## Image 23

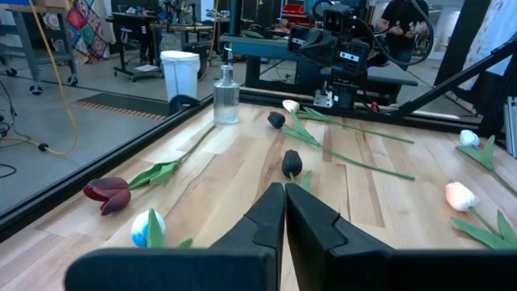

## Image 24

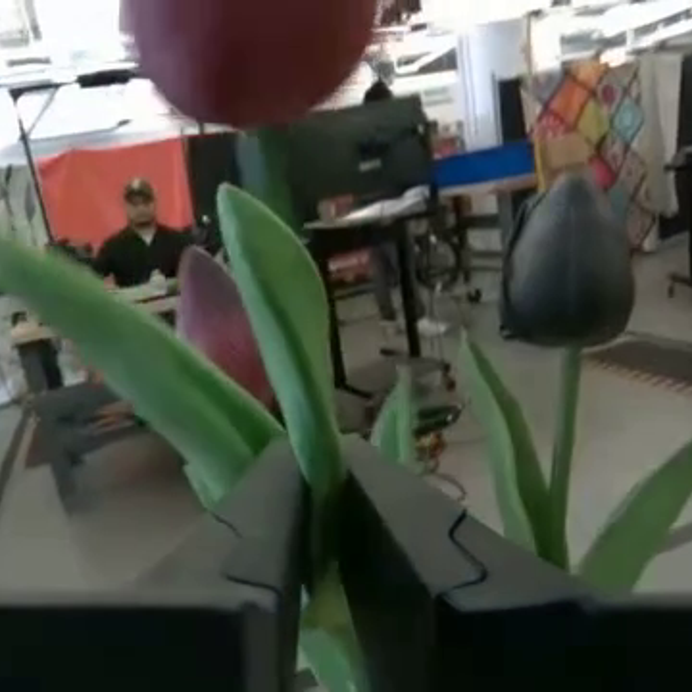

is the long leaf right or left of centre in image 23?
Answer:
right
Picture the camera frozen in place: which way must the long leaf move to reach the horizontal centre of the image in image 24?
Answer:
left
